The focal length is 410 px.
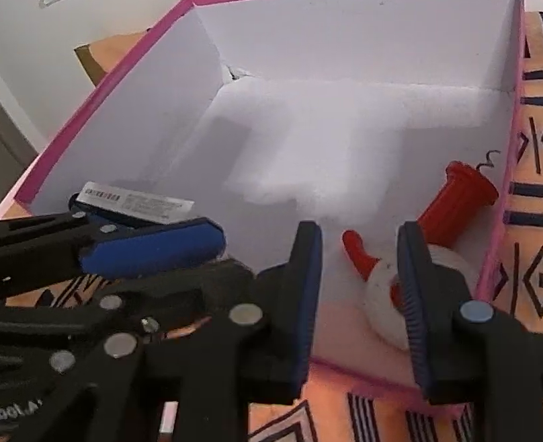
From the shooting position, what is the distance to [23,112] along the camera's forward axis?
1265 millimetres

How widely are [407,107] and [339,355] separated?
19.0 cm

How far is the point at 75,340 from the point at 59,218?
0.09 m

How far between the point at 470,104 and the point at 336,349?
0.20m

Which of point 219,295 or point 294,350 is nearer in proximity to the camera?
point 294,350

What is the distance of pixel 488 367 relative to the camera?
6.4 cm

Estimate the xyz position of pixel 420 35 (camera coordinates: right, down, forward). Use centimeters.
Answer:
(10.5, -13.1, 26.0)

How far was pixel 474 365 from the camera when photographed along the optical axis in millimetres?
72

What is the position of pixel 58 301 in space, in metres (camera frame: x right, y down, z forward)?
(-0.194, 0.080, 0.336)

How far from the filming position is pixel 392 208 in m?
0.26

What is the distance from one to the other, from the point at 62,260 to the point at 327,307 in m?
0.15

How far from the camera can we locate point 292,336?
0.268 ft

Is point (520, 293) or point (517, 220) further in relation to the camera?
point (517, 220)

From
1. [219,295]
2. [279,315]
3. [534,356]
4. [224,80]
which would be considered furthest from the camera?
[224,80]

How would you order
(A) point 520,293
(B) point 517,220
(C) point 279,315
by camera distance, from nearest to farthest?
1. (C) point 279,315
2. (A) point 520,293
3. (B) point 517,220

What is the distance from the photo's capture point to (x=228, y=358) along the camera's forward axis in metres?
0.07

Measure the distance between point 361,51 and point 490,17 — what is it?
4.32 inches

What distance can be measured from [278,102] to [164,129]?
0.351ft

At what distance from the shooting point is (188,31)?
0.35 m

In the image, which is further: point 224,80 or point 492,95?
point 224,80

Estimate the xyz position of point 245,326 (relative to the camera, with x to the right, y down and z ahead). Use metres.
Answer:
(-0.006, 0.022, 0.083)

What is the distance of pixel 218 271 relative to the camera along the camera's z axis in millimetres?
134

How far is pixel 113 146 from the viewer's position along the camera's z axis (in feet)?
1.05
